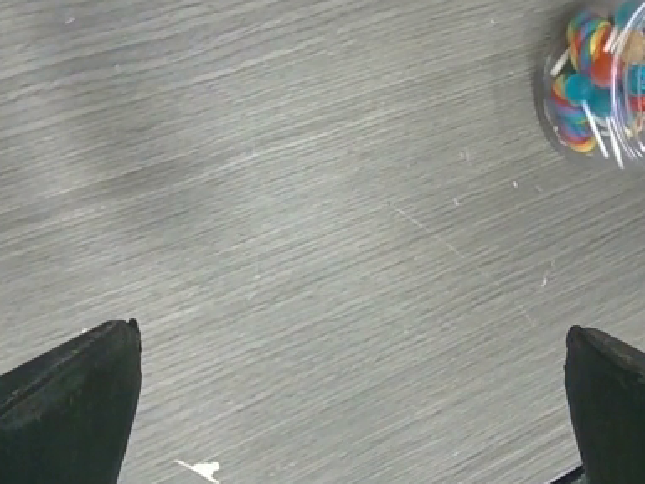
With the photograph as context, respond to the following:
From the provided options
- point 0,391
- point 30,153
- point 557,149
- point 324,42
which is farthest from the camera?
point 557,149

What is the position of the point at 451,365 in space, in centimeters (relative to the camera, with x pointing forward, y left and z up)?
(36.1, -6.5, -6.2)

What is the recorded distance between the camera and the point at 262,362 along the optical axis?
32.2cm

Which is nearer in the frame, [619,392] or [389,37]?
[619,392]

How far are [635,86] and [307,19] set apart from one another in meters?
0.15

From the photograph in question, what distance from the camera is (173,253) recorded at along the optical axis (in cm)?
29.9

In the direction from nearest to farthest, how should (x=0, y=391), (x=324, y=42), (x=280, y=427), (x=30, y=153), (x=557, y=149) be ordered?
(x=0, y=391), (x=30, y=153), (x=324, y=42), (x=280, y=427), (x=557, y=149)

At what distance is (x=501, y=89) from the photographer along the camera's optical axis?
344mm

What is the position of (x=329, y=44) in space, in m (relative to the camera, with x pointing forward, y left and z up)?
(0.309, -0.003, 0.084)

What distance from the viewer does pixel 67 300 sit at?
11.30 inches

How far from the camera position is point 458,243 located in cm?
34.9

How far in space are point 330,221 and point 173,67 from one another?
0.305 ft

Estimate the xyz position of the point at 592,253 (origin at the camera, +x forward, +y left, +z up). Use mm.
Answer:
(383, -146, -6)

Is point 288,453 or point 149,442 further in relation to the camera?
point 288,453

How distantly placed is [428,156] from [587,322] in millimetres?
139

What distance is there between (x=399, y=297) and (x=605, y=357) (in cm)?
22.1

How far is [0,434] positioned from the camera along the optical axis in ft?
0.31

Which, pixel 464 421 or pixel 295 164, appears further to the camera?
pixel 464 421

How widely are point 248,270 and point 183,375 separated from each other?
2.06 inches

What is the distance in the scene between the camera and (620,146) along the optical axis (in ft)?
1.10

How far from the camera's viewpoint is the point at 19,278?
0.916ft

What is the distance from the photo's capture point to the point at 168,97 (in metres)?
0.29

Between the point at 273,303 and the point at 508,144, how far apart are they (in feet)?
0.45
